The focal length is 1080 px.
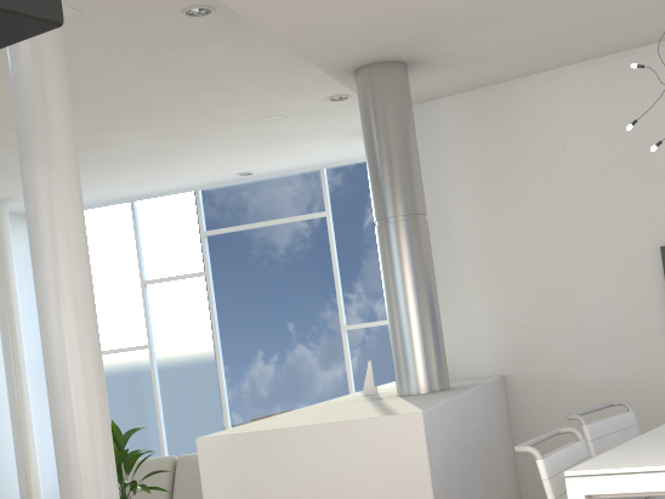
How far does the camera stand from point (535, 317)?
4.93 metres

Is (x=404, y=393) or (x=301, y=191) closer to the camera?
(x=404, y=393)

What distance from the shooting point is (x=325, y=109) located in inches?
240

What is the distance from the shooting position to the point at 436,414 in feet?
11.3

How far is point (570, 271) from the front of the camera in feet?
15.9

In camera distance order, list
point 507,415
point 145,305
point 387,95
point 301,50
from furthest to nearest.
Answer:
1. point 145,305
2. point 507,415
3. point 387,95
4. point 301,50

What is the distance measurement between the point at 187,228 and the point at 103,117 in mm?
2764

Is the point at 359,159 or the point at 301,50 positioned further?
the point at 359,159

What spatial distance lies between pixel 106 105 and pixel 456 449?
2.71 metres

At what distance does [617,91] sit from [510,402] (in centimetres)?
150

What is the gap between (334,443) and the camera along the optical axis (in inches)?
131

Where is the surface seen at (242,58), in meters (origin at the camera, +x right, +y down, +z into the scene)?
(-0.40, -0.85, 4.88)

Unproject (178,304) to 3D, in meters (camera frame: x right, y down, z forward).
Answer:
(-1.17, 0.42, 8.35)

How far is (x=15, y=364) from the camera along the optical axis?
754cm

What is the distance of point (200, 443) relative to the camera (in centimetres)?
344

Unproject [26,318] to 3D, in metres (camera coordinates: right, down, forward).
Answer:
(-2.30, 0.53, 8.24)

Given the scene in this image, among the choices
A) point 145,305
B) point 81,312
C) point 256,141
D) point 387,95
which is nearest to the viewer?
point 81,312

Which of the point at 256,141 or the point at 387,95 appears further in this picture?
the point at 256,141

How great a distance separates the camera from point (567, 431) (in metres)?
2.94

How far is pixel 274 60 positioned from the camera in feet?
16.3

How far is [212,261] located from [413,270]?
4.14 m

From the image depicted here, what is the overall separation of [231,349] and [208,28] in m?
4.16

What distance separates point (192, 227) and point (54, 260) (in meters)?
5.53
